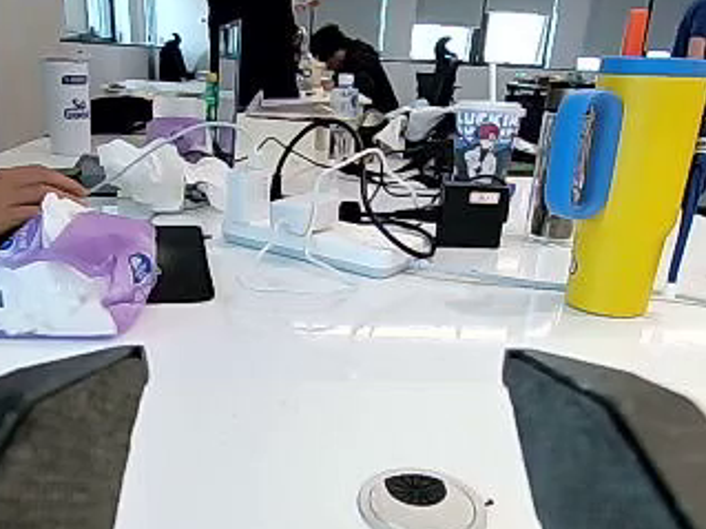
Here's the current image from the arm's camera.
> How much length does the yellow tumbler have?
Estimated 20.6 cm.
> Say how far the yellow tumbler seen at (645,105) is from the white power strip seen at (350,249).
Around 28.1 cm, point to point.
